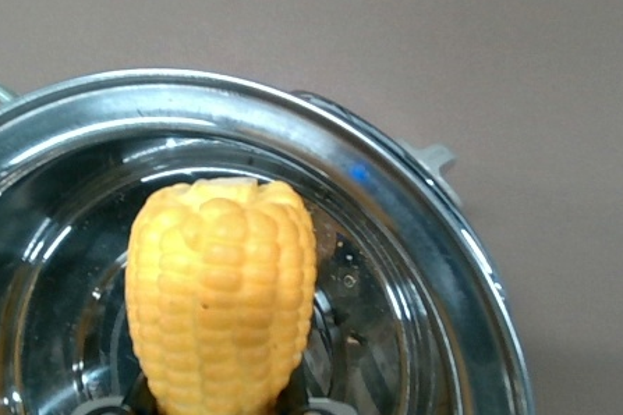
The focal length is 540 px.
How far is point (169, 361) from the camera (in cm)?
12.4
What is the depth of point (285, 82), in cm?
31.1
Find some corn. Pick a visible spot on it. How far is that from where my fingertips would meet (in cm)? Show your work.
Where the fingertips would meet: at (227, 379), depth ≈ 16.4 cm
Corn: at (220, 270), depth ≈ 12.0 cm
Forward = object depth - fingertip depth = 12.0 - 16.4 = -4.4 cm
Right of the fingertips ≈ 0.2 cm
Down from the fingertips ≈ -4.0 cm
Straight-line distance = √(forward² + right² + down²) = √((-4.4)² + 0.2² + (-4.0)²) = 5.9 cm
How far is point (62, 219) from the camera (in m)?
0.21
